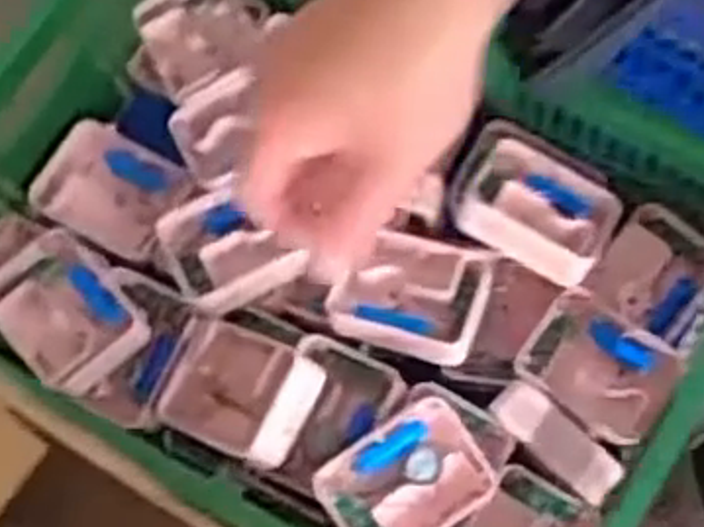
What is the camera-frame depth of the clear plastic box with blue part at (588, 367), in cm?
111.0
